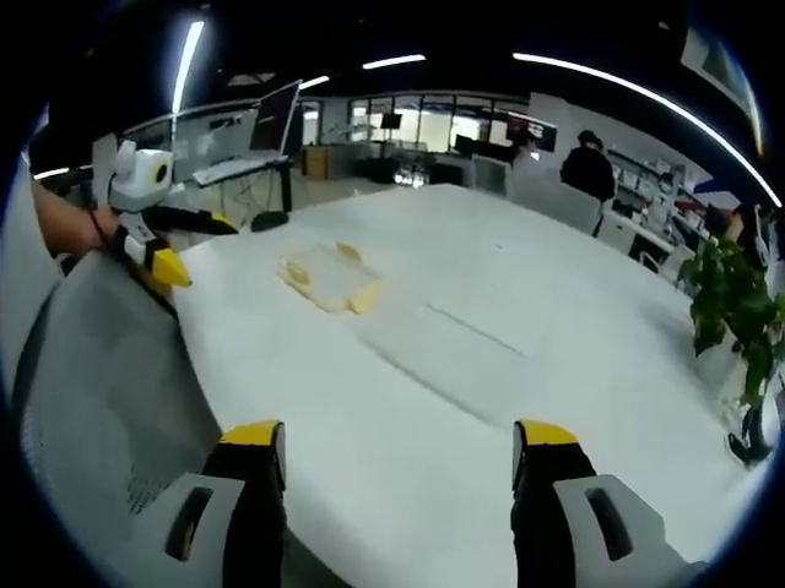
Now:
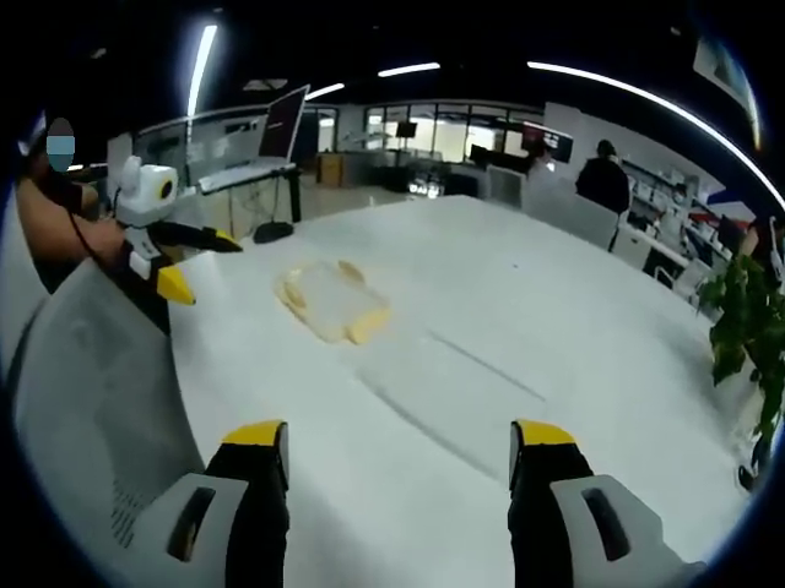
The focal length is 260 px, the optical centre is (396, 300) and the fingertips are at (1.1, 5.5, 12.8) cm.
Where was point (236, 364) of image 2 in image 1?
[244, 337]
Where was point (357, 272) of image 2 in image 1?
[354, 252]
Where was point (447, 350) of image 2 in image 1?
[442, 319]
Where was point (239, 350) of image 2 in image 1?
[247, 325]
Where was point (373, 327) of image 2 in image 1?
[372, 299]
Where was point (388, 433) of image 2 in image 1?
[392, 387]
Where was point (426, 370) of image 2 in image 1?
[423, 335]
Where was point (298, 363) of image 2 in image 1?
[305, 331]
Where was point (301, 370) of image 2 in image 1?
[308, 338]
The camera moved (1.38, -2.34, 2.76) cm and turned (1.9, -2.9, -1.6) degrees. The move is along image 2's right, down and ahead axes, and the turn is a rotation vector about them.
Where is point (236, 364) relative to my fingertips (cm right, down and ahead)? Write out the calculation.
Match in image 1: (244, 337)
Lens distortion: too large to triangulate
Depth by eye ≈ 24.3 cm
Right of the camera ≈ -17.8 cm
Down from the camera ≈ 7.1 cm
From the fingertips = (right, down, depth) - fingertips = (-17.8, 7.1, 24.3) - (1.1, 5.5, 12.8) = (-18.9, 1.6, 11.5) cm
Would the fingertips close on that exact spot? no
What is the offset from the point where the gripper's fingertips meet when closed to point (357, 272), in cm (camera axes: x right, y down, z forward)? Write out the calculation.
Match in image 1: (354, 252)
Lens distortion: too large to triangulate
Depth by eye ≈ 37.0 cm
Right of the camera = (x - centre x) × depth / focal length = (357 - 396) × 37.0 / 260 = -5.5 cm
Down from the camera = (y - centre y) × depth / focal length = (272 - 300) × 37.0 / 260 = -4.0 cm
From the fingertips = (right, down, depth) - fingertips = (-5.5, -4.0, 37.0) - (1.1, 5.5, 12.8) = (-6.6, -9.5, 24.2) cm
Would the fingertips close on that exact spot? no
